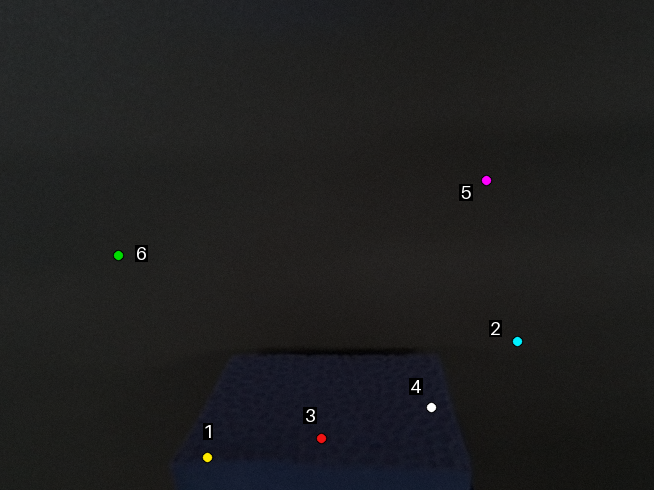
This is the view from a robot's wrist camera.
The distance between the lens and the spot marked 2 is 16.4 cm.
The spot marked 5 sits 15.2 cm from the camera.
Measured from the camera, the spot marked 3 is 12.2 cm away.
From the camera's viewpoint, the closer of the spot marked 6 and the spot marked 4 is the spot marked 4.
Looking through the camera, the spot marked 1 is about 11.4 cm away.
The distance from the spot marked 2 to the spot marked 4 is 4.3 cm.
